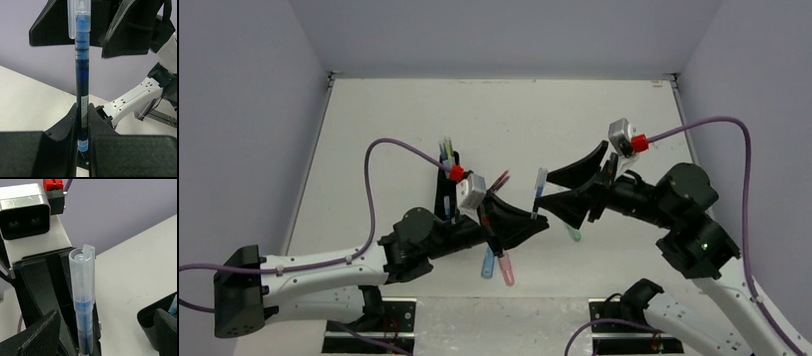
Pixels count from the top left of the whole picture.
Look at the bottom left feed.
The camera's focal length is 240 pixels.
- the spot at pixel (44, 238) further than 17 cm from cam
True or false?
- true
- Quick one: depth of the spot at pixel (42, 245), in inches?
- approx. 8.8 in
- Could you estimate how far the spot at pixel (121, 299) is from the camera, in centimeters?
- approx. 66.5 cm
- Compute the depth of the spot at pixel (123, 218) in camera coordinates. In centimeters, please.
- approx. 84.5 cm
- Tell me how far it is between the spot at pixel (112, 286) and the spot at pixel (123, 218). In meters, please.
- approx. 0.270 m
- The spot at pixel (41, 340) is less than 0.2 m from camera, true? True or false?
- true
